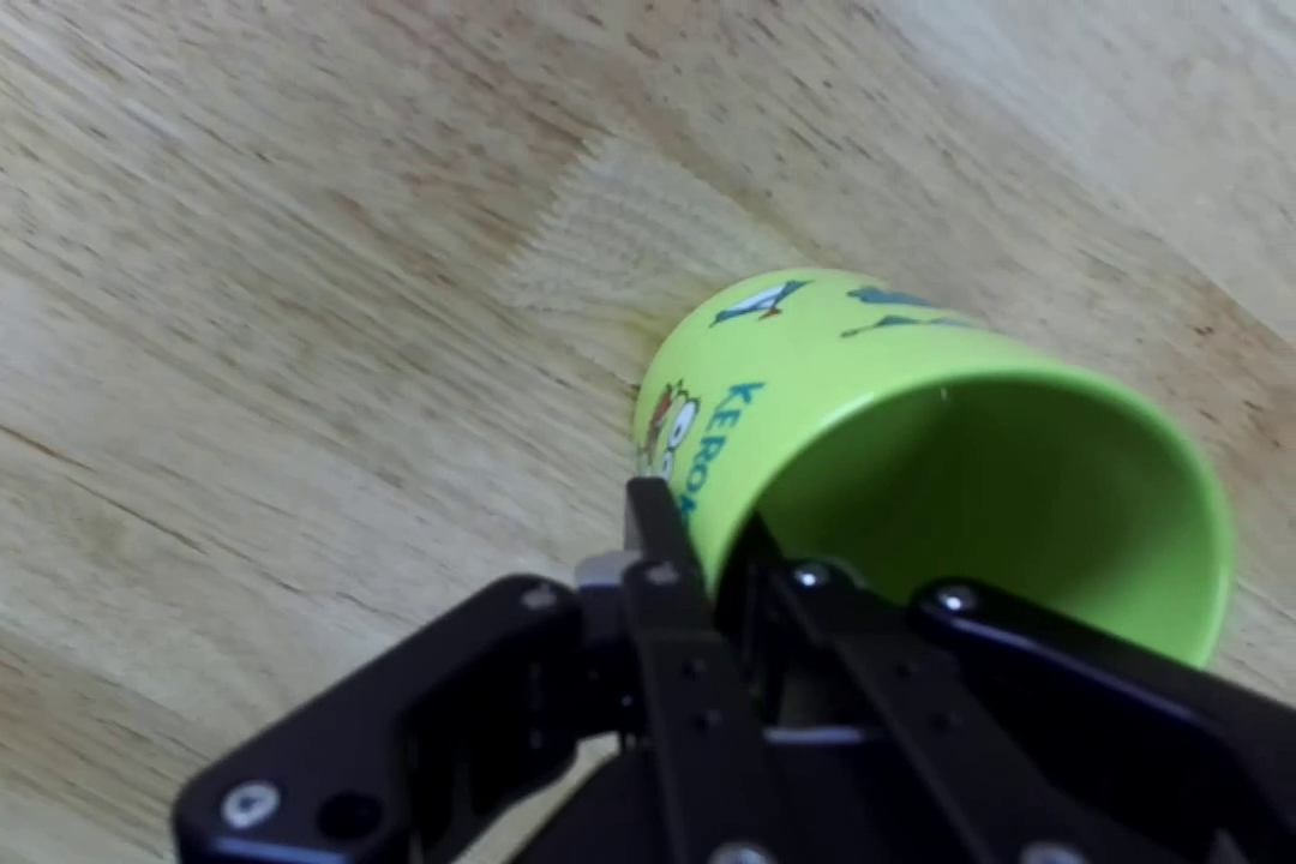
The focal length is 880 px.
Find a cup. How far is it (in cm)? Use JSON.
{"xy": [930, 454], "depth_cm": 22.4}
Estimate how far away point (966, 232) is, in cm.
21.6
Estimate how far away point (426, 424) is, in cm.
22.9
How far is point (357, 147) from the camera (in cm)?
20.6
